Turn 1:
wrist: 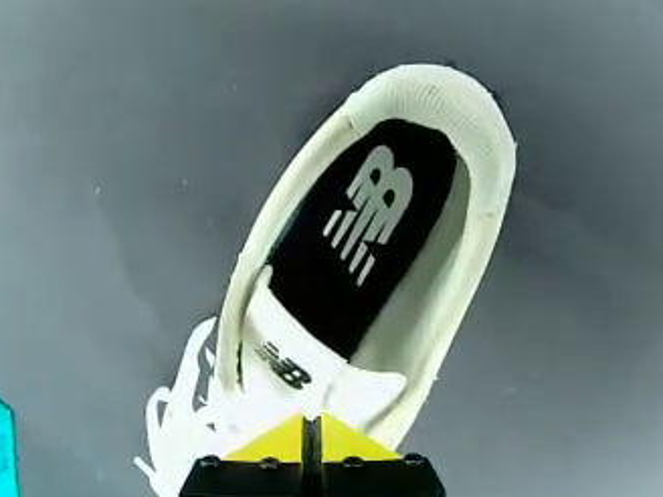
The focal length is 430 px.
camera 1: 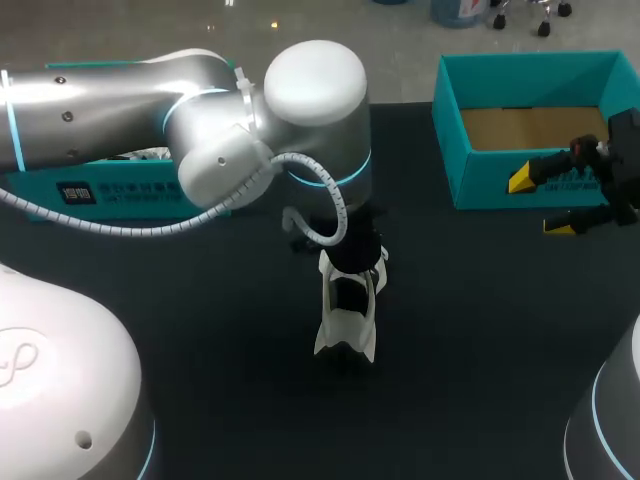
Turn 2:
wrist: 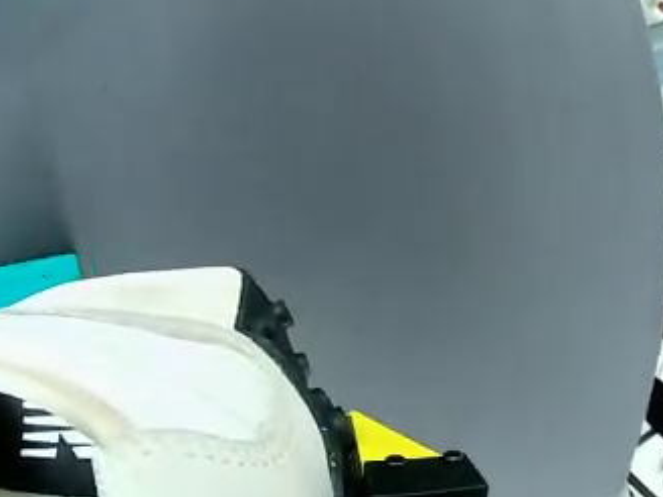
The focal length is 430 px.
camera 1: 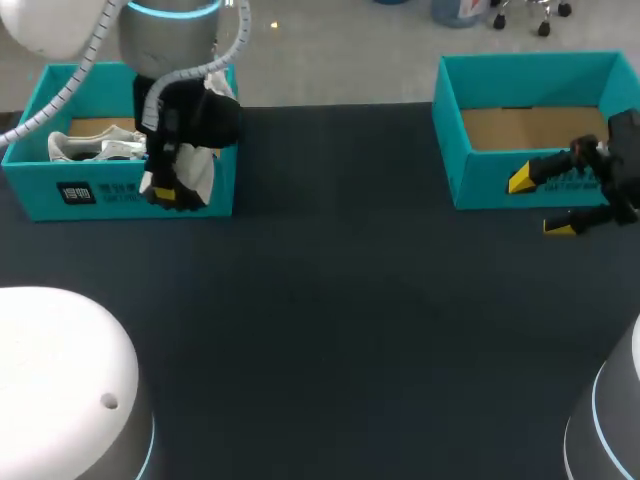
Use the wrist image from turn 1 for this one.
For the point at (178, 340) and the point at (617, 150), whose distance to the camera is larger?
point at (178, 340)
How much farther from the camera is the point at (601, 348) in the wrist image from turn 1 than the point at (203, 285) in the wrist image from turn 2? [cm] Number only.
9.0
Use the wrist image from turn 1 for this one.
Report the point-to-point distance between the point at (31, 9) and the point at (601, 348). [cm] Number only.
45.6
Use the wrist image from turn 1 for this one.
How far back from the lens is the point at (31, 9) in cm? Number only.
22.8
